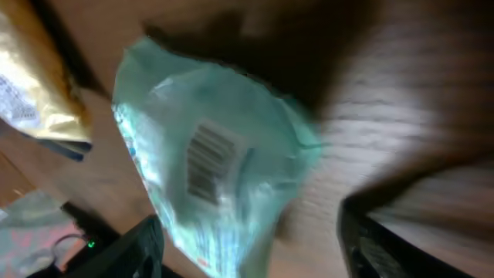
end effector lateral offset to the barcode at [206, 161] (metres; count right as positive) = -0.010
